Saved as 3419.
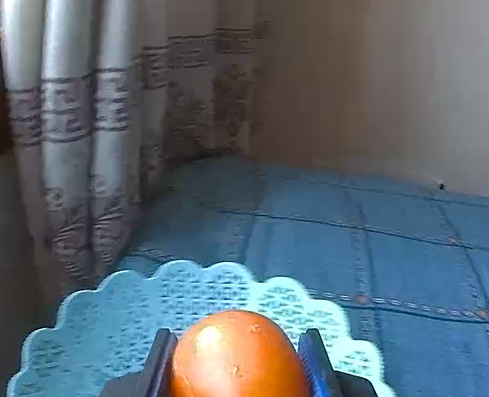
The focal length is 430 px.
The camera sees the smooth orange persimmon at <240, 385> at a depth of 90 mm.
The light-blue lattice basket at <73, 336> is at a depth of 252 mm.
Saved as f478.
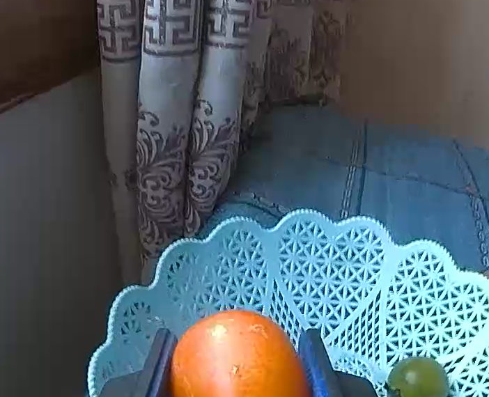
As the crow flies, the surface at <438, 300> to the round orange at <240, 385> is 182 mm.
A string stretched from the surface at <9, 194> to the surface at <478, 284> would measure 295 mm.
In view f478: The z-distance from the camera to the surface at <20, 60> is 241 mm.
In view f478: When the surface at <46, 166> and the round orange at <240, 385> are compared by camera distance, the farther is the surface at <46, 166>.
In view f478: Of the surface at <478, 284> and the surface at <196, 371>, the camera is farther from the surface at <478, 284>.
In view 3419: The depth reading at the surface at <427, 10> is 1037 mm.
